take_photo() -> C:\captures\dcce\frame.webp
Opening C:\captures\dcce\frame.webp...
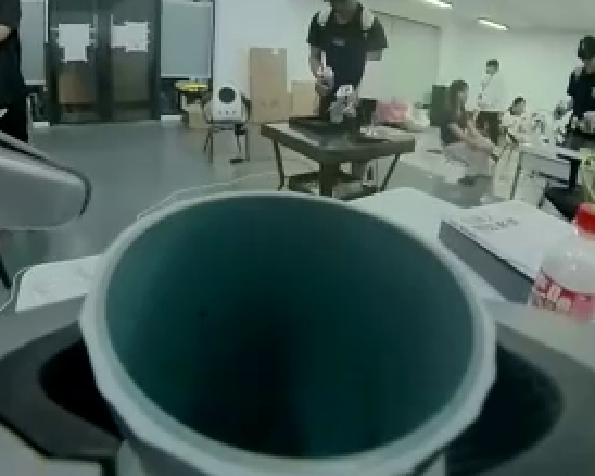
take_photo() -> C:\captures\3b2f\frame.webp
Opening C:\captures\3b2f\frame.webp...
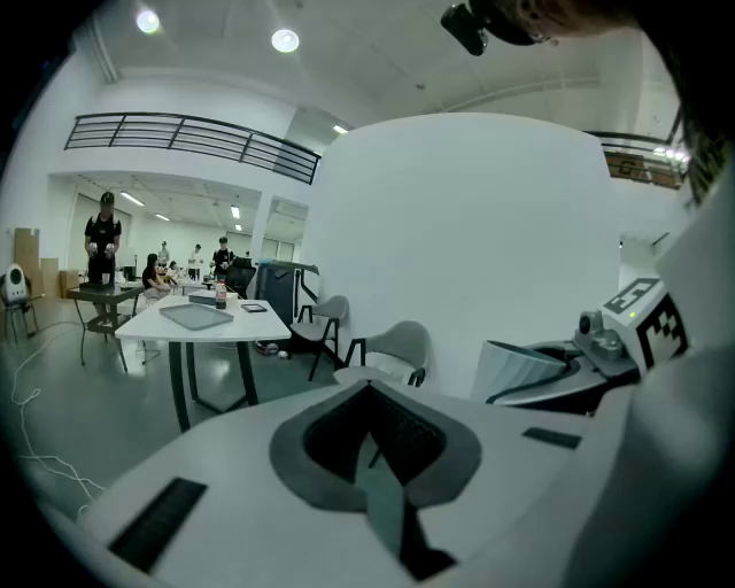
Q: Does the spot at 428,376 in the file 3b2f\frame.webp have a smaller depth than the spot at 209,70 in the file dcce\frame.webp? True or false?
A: true
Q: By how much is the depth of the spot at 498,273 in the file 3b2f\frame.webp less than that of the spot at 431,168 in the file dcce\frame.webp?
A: 2.63 m
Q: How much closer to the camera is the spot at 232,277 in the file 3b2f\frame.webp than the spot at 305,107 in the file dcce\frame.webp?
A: 3.51 m
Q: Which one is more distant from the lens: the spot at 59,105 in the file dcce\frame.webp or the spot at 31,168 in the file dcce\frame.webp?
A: the spot at 59,105 in the file dcce\frame.webp
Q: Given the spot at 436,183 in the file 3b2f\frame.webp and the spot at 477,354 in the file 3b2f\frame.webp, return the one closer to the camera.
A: the spot at 477,354 in the file 3b2f\frame.webp
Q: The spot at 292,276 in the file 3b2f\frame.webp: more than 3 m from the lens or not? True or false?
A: false
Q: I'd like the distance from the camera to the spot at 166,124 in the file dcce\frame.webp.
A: 4.75 m
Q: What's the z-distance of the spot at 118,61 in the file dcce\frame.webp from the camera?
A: 4.21 m
